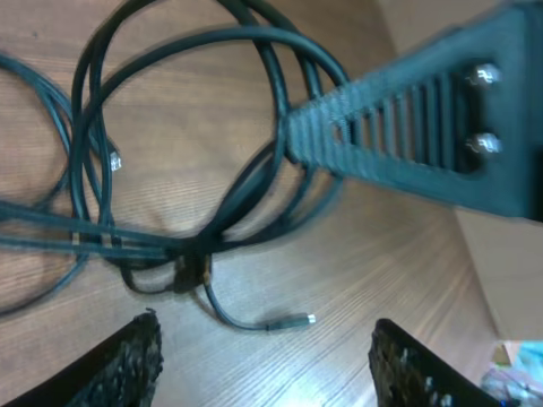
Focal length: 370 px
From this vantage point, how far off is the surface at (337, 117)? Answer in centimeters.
12.0
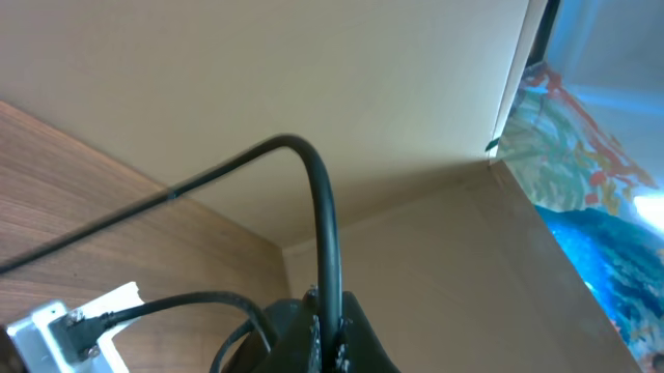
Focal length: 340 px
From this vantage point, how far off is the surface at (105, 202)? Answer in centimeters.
52.1
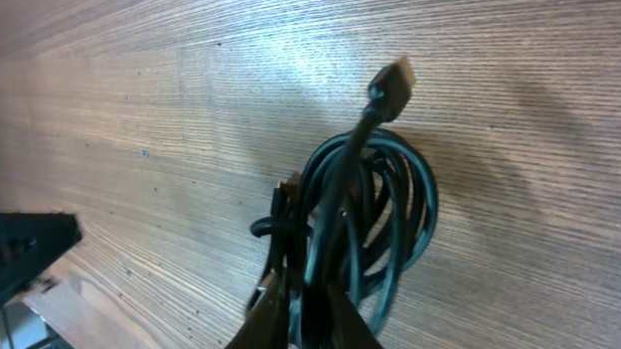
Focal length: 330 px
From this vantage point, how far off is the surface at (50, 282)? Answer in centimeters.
59.6
